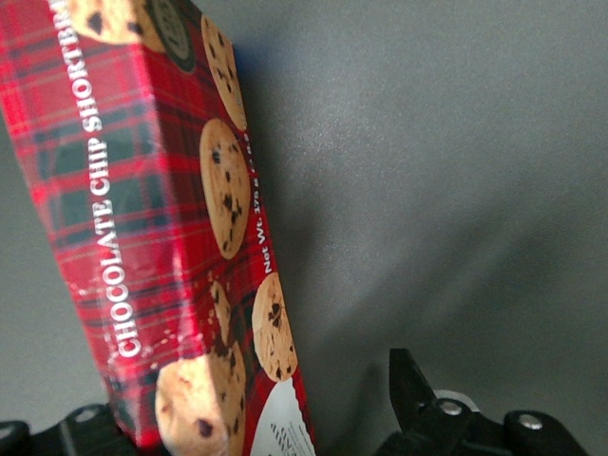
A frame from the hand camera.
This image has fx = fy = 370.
**For this image, determine the depth of the surface at (57, 207). (Unit: cm) Tell me briefly.**
The depth of the surface at (57, 207) is 8.7 cm.

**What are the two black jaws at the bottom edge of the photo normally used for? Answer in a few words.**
Gripping and holding objects

**Which of the tartan box at (162, 218) and the surface at (412, 261) is the camera farther from? Use a full sentence.**
Of the tartan box at (162, 218) and the surface at (412, 261), the more distant from the viewpoint is the surface at (412, 261).

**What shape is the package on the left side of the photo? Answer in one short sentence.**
It is a long rectangular box.

**which is deeper the surface at (70, 169) or the surface at (285, 60)
Use a full sentence.**
Of the surface at (70, 169) and the surface at (285, 60), the more remote from the camera is the surface at (285, 60).

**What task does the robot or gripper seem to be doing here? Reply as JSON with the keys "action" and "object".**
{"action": "reaching for or picking up", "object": "packaged item"}

